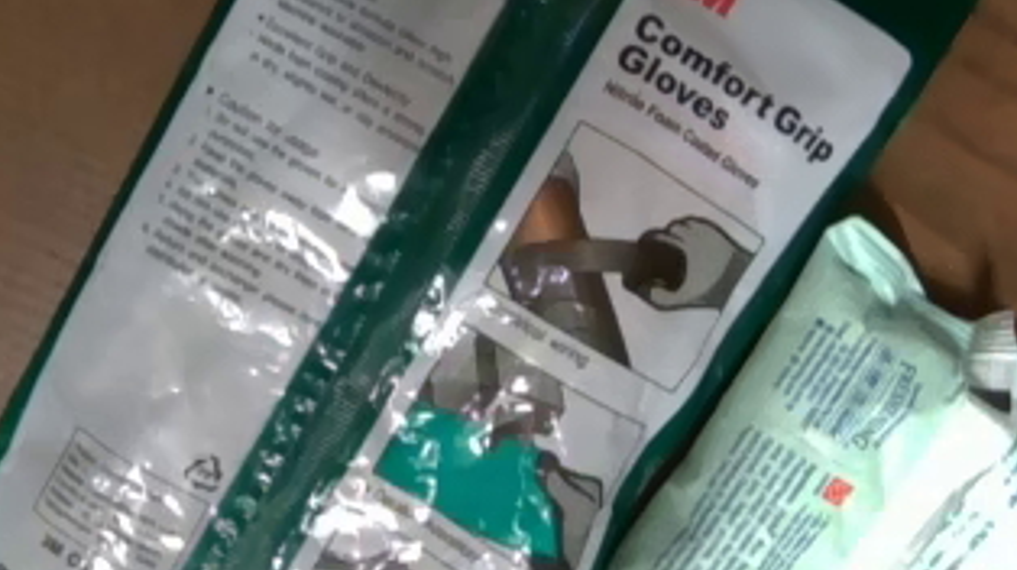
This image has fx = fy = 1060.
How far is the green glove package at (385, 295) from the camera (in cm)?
22.7
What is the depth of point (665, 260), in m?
0.22
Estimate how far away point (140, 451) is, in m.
0.23
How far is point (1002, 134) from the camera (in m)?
0.23
